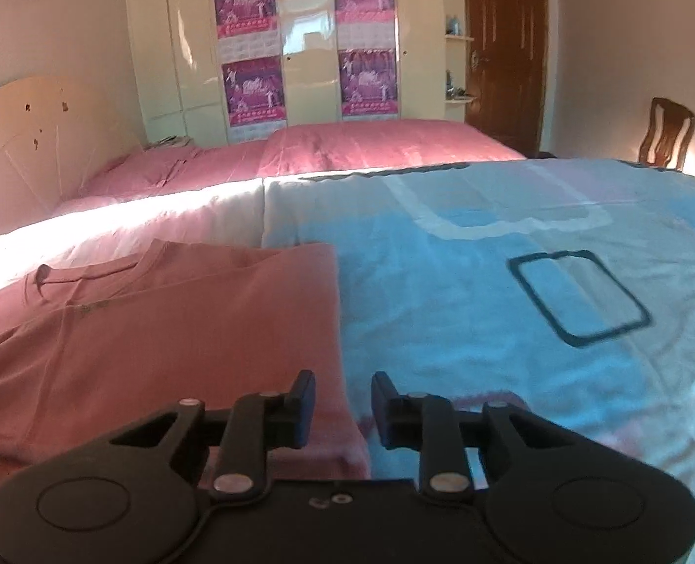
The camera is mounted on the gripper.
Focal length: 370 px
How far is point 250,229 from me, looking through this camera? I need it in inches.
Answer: 15.3
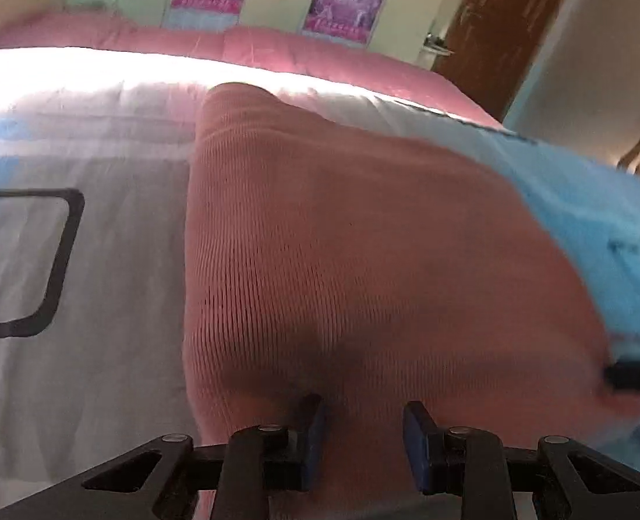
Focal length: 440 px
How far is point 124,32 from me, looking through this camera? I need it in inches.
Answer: 59.0
